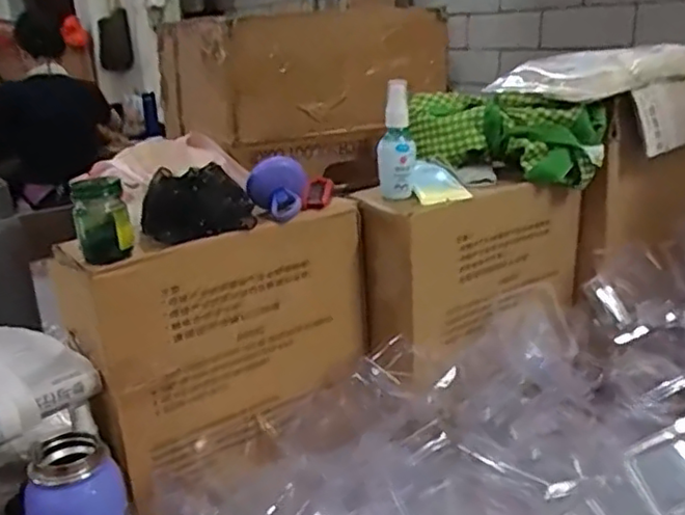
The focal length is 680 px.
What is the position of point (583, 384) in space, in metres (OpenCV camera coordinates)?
(0.256, 0.135, 0.720)

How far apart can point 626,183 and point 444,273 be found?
0.267 meters

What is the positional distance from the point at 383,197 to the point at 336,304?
0.128 meters

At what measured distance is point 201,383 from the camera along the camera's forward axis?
0.648 m

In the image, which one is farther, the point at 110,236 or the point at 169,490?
the point at 169,490

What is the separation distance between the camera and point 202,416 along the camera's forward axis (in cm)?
65.4

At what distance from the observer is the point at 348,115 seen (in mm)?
938

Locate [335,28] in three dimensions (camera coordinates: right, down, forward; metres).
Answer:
(-0.008, -0.279, 0.827)

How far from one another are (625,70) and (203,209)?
467mm

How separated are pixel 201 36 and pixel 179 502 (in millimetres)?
589

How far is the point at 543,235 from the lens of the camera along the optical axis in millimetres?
799

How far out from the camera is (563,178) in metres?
0.762

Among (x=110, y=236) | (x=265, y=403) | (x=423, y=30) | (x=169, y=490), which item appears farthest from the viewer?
(x=423, y=30)

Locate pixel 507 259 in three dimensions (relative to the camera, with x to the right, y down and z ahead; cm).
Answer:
(18.7, 0.2, 76.9)

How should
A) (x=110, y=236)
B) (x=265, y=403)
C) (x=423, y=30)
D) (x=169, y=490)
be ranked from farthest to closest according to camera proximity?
(x=423, y=30) > (x=265, y=403) > (x=169, y=490) > (x=110, y=236)

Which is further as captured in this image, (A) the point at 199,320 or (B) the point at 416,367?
(B) the point at 416,367

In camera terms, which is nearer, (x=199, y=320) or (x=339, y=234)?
(x=199, y=320)

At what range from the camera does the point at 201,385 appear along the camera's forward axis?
0.648 m

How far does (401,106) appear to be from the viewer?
2.338 feet

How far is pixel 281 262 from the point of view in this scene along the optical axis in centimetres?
66.7

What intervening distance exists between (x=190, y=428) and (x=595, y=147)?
52.2 cm

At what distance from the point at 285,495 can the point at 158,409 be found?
5.61 inches

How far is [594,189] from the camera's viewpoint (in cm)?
80.7
